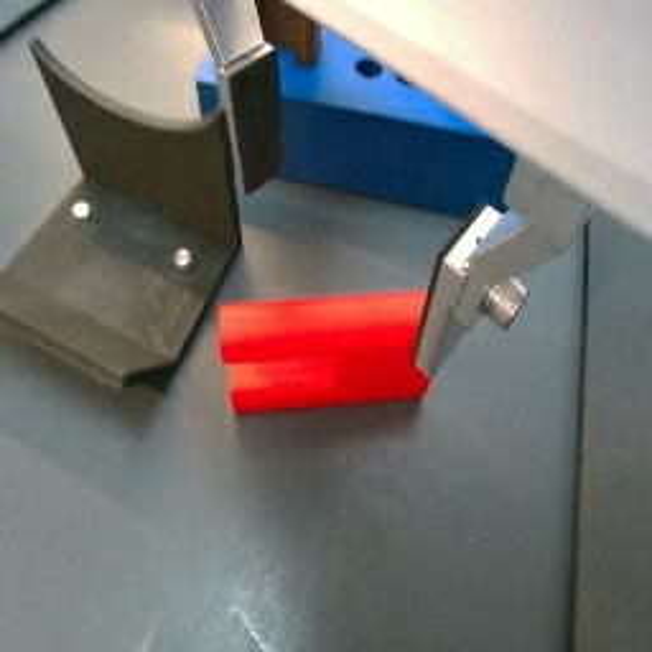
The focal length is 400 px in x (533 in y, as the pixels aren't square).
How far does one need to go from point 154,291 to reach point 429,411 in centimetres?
16.3

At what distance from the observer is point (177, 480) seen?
19.0cm

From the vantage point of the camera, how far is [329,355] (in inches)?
6.89

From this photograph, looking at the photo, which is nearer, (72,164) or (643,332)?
(643,332)

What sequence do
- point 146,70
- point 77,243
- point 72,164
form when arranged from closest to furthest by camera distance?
point 77,243 < point 72,164 < point 146,70

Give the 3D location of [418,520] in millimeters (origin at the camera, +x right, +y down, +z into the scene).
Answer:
(47, 69, 186)

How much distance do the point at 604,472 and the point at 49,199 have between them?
13.67 inches

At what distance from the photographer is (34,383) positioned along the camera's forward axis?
20.9 cm

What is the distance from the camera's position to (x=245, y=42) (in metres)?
0.144

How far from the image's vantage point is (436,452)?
0.201m

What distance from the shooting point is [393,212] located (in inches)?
10.79

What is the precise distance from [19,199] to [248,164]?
0.202 metres

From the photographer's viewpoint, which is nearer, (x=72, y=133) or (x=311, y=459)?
(x=311, y=459)

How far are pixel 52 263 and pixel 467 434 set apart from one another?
249mm

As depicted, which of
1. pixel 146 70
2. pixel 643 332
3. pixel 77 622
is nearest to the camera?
pixel 77 622

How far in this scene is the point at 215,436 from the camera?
20.0 cm

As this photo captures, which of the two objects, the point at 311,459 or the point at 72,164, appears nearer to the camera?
the point at 311,459

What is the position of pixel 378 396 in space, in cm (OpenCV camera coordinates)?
(3.1, 2.7, 20.6)

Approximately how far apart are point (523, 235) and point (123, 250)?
0.735 feet

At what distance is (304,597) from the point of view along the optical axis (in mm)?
170

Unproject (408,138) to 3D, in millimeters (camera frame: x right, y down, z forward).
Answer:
(56, -87, 246)

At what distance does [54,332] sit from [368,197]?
0.649 feet

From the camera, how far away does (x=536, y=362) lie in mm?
226
